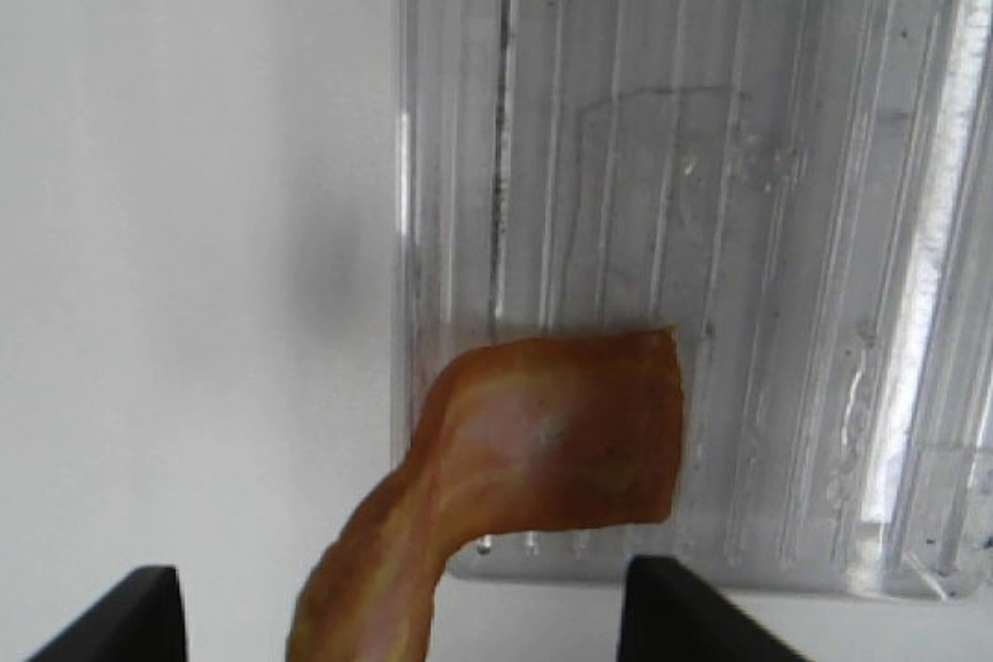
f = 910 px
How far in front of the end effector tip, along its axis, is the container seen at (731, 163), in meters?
0.077m ahead.
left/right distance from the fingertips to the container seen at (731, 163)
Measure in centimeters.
Best guess: 6.5cm right.
